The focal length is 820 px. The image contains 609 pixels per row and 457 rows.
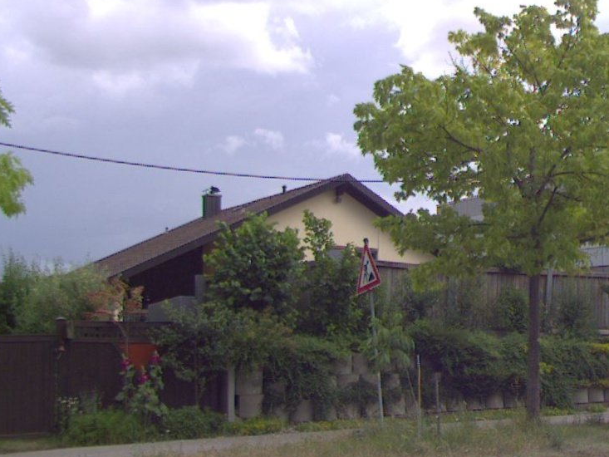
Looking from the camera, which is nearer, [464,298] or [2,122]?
[2,122]

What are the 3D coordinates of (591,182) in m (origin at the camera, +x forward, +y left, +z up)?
(10.79, -3.91, 0.64)

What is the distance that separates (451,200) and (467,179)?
0.61m

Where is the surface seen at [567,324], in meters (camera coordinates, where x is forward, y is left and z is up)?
(19.56, -6.54, -2.26)

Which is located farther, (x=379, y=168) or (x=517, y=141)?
(x=379, y=168)

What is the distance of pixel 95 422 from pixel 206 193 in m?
32.0

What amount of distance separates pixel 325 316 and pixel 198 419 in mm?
3728

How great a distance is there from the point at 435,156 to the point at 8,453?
7449mm

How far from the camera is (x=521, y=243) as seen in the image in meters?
11.6

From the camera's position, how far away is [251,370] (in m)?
14.9

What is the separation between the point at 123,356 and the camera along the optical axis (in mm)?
13977

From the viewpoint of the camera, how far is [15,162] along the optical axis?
10050 mm

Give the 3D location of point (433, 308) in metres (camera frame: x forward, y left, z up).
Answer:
(19.32, -3.07, -1.82)

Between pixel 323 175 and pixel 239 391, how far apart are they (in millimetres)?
22370

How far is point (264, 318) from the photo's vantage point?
1512cm

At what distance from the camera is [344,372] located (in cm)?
1603

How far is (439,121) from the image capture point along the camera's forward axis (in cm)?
1079

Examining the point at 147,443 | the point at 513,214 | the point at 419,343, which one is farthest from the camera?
the point at 419,343

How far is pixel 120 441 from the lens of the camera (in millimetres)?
13347

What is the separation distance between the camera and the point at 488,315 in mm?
18520

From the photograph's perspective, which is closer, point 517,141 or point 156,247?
point 517,141

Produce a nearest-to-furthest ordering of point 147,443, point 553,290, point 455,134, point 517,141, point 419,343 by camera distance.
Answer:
point 517,141 < point 455,134 < point 147,443 < point 419,343 < point 553,290

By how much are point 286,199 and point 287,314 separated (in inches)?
724
